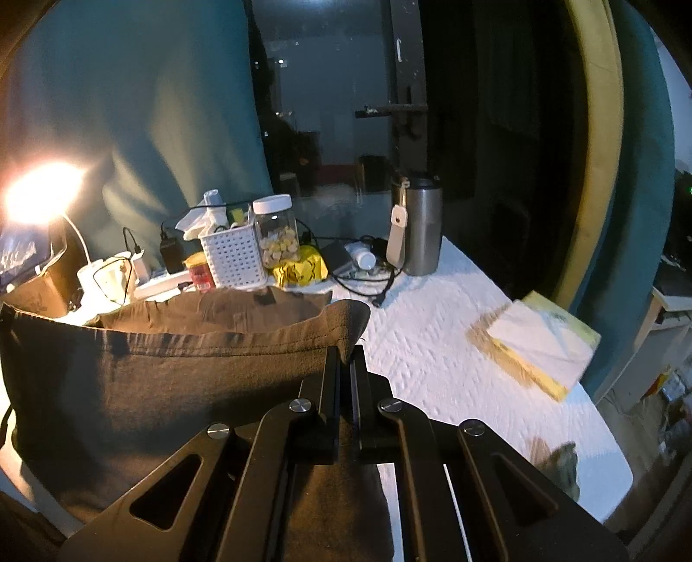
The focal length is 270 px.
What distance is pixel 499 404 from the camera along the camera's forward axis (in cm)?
21.9

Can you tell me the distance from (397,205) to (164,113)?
0.421 metres

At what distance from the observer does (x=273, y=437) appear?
0.061 m

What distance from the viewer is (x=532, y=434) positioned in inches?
7.04

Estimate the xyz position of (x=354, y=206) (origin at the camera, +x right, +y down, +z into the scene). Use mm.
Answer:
(28, -178, 625)

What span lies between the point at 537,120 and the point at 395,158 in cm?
49.6

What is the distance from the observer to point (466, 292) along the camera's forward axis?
1.281 feet

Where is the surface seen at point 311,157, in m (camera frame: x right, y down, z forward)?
(-0.069, -0.270, 0.538)

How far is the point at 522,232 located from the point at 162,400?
2.932ft

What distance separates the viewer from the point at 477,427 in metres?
0.063

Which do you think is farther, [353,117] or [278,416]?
[353,117]

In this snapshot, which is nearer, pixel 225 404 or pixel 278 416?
pixel 278 416

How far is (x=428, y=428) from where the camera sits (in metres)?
0.064

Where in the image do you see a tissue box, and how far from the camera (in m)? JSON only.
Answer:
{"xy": [532, 341], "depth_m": 0.224}

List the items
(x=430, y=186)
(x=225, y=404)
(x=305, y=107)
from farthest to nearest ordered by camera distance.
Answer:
(x=305, y=107)
(x=430, y=186)
(x=225, y=404)

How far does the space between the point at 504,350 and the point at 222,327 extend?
1.225 ft

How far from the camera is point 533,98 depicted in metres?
0.481

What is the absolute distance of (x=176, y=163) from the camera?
0.376 metres
